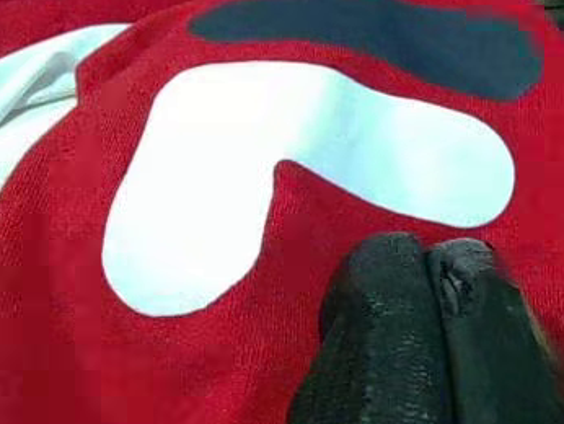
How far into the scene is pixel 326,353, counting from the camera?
7.3 cm
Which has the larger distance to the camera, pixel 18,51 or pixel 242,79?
Pixel 18,51
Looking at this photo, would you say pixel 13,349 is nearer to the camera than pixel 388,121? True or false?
True
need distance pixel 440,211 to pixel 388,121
2.1 cm
